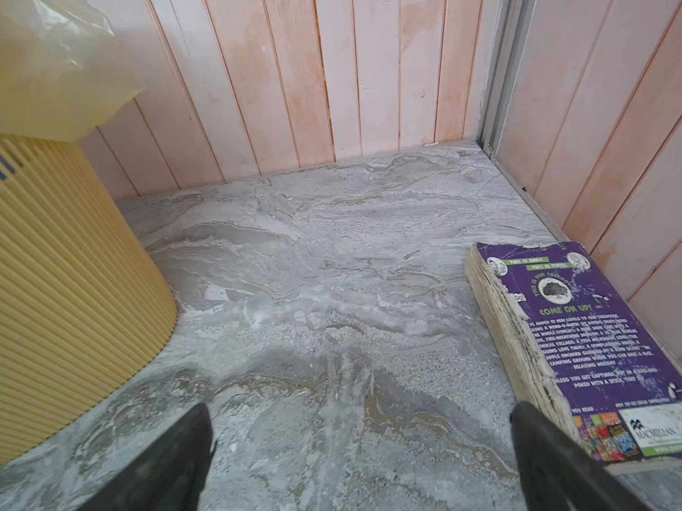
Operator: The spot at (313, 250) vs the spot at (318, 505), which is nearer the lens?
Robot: spot at (318, 505)
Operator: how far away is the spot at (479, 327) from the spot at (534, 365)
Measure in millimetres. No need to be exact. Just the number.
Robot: 67
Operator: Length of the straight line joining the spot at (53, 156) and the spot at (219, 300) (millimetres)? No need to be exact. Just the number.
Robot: 196
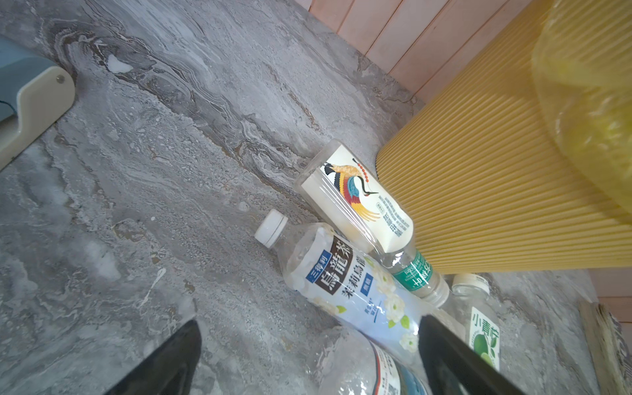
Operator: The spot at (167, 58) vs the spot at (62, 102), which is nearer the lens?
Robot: spot at (62, 102)
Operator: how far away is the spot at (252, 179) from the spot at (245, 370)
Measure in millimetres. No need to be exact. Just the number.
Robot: 164
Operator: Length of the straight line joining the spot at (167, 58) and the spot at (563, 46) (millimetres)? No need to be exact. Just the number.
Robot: 347
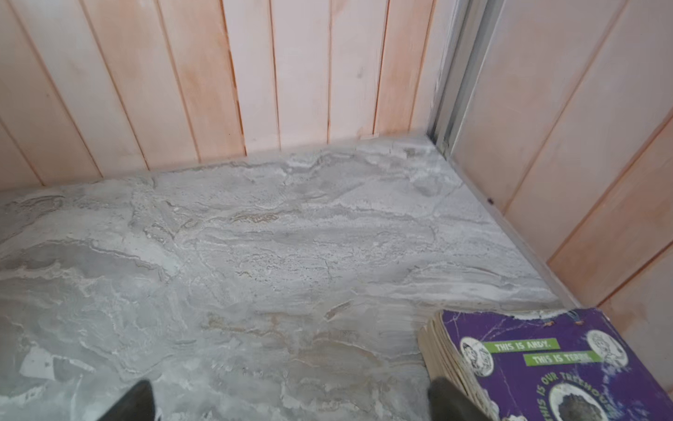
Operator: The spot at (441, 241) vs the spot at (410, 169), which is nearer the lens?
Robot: spot at (441, 241)
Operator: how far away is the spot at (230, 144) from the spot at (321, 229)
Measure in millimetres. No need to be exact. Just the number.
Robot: 196
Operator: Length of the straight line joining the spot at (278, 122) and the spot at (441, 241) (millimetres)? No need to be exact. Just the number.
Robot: 249
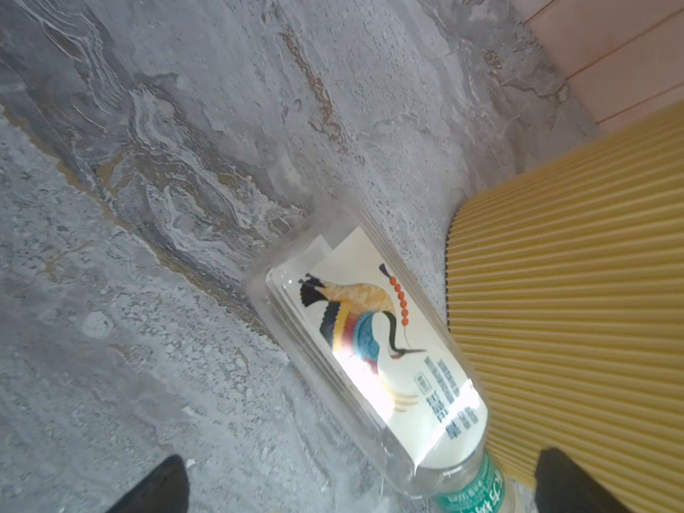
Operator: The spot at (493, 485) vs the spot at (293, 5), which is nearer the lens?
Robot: spot at (493, 485)
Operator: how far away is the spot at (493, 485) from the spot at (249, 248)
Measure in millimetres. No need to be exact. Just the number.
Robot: 174
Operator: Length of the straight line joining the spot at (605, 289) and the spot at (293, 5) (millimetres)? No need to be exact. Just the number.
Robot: 221
